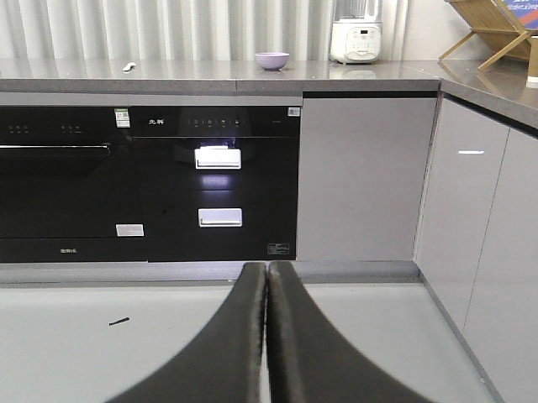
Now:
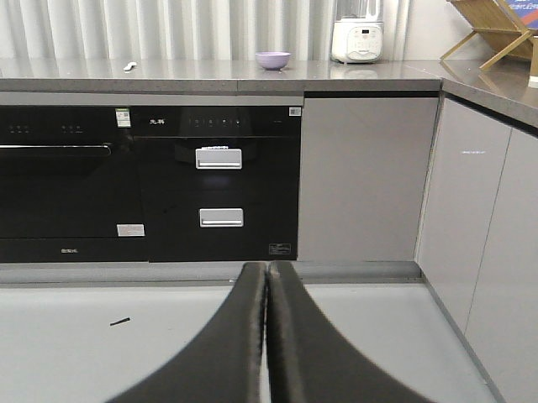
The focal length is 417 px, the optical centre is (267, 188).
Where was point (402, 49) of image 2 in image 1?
[400, 50]
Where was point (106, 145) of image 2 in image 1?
[105, 145]
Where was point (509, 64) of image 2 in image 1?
[508, 64]
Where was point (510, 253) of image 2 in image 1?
[508, 252]
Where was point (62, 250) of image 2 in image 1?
[61, 250]
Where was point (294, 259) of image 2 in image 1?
[293, 258]
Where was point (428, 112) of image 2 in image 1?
[426, 112]
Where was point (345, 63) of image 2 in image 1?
[344, 63]
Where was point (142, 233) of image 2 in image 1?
[141, 233]
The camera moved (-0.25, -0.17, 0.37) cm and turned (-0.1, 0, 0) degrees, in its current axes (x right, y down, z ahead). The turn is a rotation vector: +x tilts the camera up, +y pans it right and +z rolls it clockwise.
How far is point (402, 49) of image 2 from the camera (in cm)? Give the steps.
Same point in image 1: (400, 50)
Lens distortion: small
Corrected for the turn = (400, 50) rotated by (0.1, 0, 0) degrees = (400, 49)
Shift in x = 400 - 402 = -2 px, too small to triangulate
Estimated depth ~ 191.4 cm
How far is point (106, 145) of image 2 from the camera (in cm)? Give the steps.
Same point in image 1: (105, 145)
Lens distortion: small
Corrected for the turn = (105, 145) rotated by (0.1, 0, 0) degrees = (105, 144)
Shift in x = 105 - 106 = -1 px, too small to triangulate
Estimated depth ~ 144.4 cm
